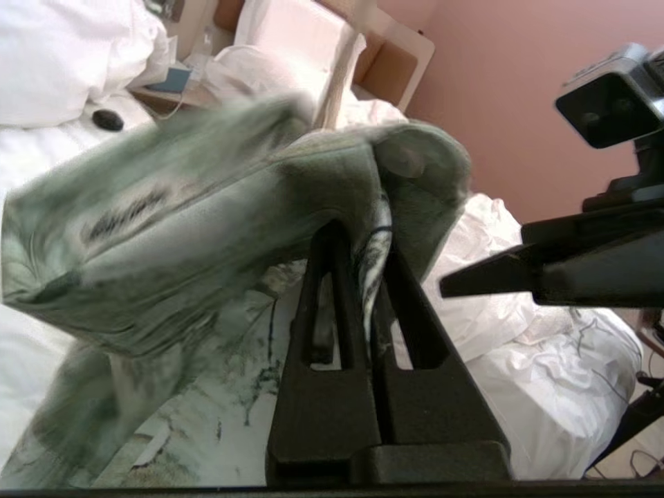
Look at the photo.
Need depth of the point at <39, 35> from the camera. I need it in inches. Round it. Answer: 30 inches.
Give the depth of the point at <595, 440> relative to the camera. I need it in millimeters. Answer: 1070 millimeters.
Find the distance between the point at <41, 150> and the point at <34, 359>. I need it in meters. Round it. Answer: 0.45 meters.
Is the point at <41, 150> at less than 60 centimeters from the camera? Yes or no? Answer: No.
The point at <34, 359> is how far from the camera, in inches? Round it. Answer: 19 inches.
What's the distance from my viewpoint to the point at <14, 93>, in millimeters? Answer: 732 millimeters.
